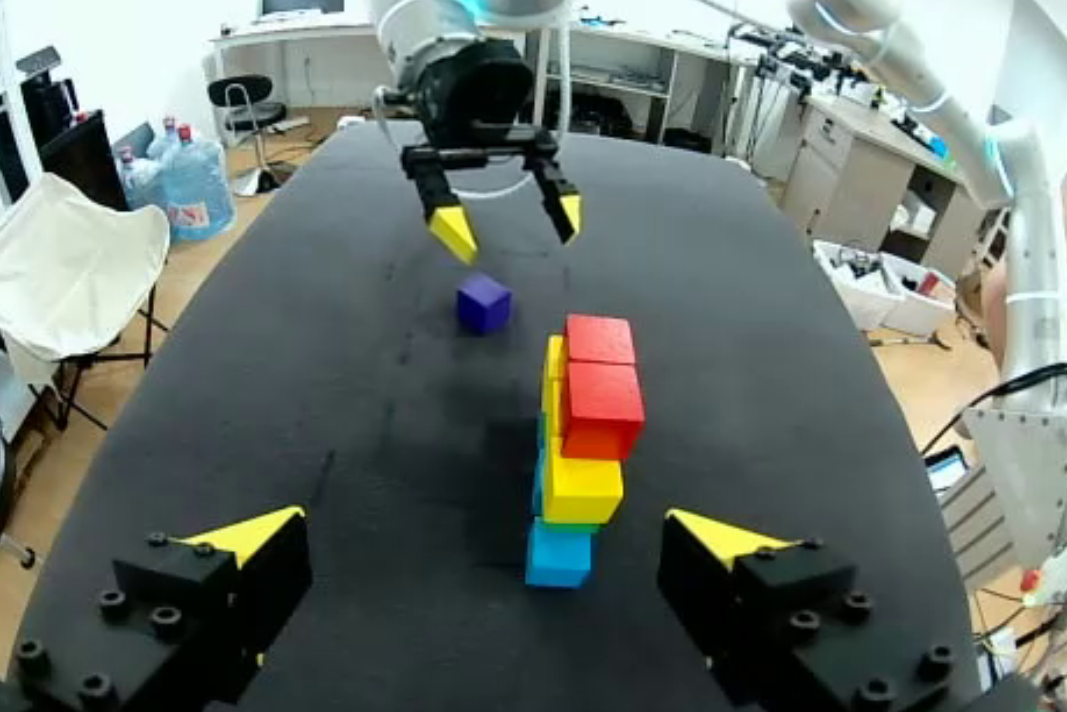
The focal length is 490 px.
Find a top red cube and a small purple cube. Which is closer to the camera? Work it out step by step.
Top red cube: pixel (596, 338), depth: about 22.3 cm
Small purple cube: pixel (484, 303), depth: about 37.6 cm
Depths: 22.3 < 37.6
Closer to the camera: top red cube
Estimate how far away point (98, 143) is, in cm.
121.3
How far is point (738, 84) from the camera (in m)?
2.231
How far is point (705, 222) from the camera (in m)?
0.560
